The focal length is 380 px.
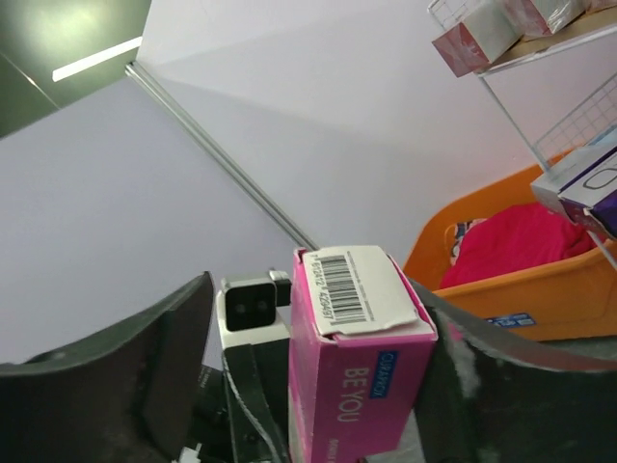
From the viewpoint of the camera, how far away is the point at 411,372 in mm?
105

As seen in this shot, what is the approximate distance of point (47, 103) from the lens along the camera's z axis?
8.374ft

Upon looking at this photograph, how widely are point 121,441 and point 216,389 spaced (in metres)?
0.273

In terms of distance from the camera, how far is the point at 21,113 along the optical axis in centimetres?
245.5

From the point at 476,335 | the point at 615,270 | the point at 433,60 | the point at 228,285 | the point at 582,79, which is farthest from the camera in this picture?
the point at 433,60

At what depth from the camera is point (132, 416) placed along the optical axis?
79 mm

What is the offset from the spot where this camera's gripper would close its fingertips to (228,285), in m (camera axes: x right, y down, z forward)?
(-0.059, 0.020, 0.142)

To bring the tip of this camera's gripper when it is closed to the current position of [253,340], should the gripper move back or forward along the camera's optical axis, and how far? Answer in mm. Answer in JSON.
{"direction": "forward", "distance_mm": 140}

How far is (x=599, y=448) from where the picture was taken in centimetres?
4.9

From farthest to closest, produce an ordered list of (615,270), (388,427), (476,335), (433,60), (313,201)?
(313,201) → (433,60) → (615,270) → (388,427) → (476,335)

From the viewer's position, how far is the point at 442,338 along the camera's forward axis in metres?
0.094

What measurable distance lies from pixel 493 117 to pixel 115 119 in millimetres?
895

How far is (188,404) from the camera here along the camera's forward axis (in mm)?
116

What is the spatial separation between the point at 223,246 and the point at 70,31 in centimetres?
242.6

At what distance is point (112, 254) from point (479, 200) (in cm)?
80.4

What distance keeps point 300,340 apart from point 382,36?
657 mm

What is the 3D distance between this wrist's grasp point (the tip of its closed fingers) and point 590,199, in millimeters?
260

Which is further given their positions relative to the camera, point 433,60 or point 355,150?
point 355,150

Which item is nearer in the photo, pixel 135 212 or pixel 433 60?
pixel 433 60

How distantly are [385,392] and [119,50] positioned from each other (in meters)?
3.004

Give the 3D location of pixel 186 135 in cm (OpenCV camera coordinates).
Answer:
(-34.0, -27.5, 106.5)

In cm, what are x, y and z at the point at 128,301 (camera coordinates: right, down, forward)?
(-39.9, 15.5, 84.1)

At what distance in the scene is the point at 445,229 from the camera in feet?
2.621

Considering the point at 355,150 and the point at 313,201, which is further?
the point at 313,201

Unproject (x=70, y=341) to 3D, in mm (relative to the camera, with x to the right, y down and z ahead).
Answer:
(-482, 224, 762)

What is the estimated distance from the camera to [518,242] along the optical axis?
24.30 inches

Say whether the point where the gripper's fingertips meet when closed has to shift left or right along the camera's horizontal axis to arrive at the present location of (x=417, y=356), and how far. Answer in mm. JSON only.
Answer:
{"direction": "right", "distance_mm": 32}
